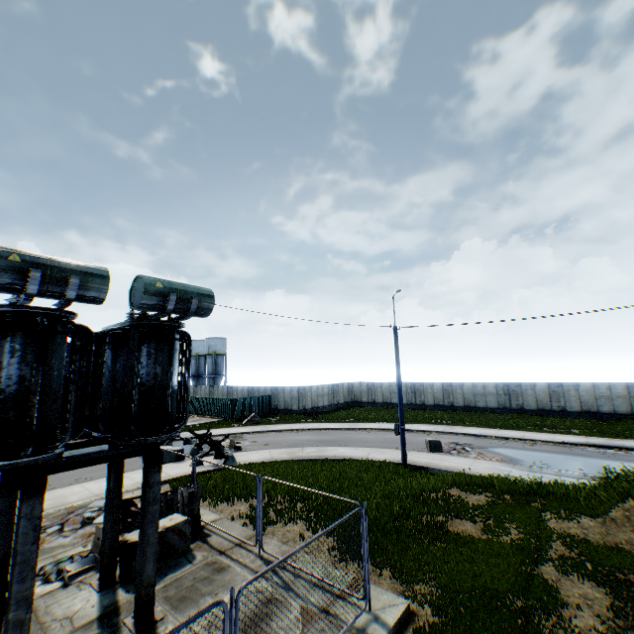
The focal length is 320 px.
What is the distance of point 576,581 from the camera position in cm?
743

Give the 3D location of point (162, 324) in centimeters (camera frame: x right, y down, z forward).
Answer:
(-385, 19, 792)

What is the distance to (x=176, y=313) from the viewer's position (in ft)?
25.5

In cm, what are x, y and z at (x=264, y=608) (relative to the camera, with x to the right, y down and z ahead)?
(-120, 662, 719)

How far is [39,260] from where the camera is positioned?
563 centimetres

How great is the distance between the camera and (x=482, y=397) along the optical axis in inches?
1470

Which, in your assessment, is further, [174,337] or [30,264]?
[174,337]

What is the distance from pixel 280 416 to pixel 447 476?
27.1 m

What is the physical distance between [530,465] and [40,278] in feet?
73.9

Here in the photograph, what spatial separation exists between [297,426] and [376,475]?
660 inches

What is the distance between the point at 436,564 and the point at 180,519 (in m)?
7.52

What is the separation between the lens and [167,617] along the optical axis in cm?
700

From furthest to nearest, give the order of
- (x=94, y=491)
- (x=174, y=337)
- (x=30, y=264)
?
(x=94, y=491) > (x=174, y=337) > (x=30, y=264)

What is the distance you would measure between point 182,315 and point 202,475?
12826mm

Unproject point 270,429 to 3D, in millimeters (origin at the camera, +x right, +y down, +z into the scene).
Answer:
(-4332, 10574, 29812)

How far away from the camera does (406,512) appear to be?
1087cm

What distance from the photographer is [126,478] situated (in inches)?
651

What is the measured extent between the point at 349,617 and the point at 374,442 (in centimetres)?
1806

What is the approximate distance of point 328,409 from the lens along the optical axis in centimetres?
4362

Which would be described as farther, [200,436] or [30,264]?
[200,436]

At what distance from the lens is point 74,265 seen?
238 inches

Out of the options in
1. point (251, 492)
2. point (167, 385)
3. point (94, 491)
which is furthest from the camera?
point (94, 491)

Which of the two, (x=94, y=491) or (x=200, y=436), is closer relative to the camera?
(x=94, y=491)
